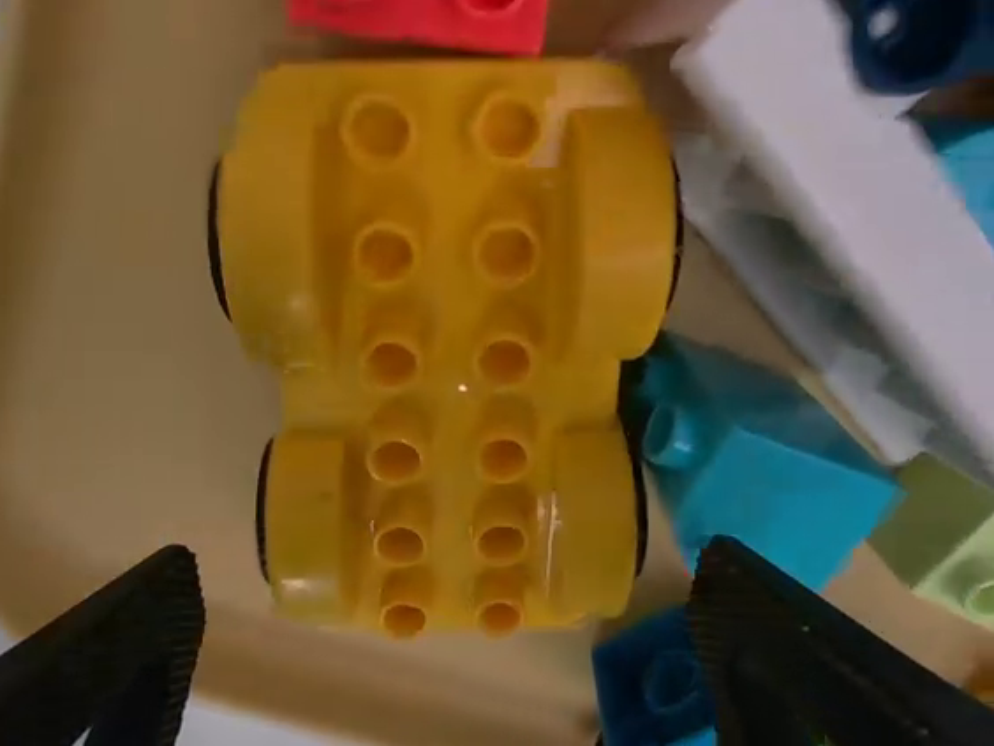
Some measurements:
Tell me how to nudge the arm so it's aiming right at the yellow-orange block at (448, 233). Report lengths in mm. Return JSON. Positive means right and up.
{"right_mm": 0, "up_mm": 45}
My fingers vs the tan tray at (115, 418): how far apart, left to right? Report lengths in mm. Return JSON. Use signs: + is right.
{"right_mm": -65}
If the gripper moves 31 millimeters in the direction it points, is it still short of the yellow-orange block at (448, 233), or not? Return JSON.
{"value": false}
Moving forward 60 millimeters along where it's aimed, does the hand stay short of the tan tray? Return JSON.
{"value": false}
